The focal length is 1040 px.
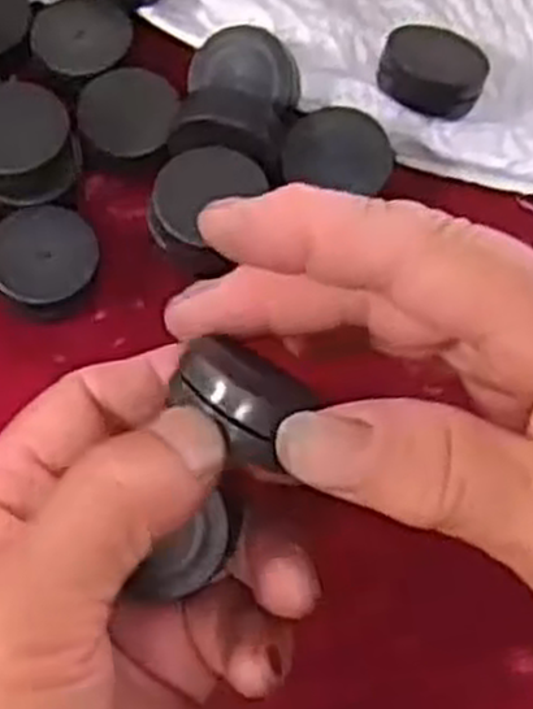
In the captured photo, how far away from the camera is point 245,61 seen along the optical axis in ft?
1.074

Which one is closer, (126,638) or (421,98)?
(126,638)

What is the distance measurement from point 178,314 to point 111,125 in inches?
4.61

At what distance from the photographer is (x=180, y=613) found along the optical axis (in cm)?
23.4

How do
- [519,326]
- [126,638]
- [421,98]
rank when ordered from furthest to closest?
[421,98] → [126,638] → [519,326]

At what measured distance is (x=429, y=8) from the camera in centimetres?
36.5

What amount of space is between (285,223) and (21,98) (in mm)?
143

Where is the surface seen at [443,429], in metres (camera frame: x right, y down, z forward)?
(0.033, 0.014, 0.199)

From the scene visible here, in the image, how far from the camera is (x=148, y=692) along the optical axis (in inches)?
8.79

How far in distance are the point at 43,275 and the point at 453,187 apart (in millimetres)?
133

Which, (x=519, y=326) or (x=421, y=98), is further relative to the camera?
(x=421, y=98)

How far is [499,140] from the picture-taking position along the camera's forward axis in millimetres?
340

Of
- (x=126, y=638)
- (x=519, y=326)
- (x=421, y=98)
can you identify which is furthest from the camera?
(x=421, y=98)

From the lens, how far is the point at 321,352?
0.263 m

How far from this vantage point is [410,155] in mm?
339

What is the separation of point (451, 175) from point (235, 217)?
15.3 centimetres

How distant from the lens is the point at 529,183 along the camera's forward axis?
0.336 metres

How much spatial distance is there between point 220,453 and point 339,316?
43mm

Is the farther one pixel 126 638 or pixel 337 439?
pixel 126 638

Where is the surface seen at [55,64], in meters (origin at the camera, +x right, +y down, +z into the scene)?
(-0.069, -0.094, 0.338)

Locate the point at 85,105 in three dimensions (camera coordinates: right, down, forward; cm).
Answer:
(-5.6, -7.7, 32.4)

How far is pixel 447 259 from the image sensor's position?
0.196m

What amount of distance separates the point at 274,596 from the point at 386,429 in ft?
0.133
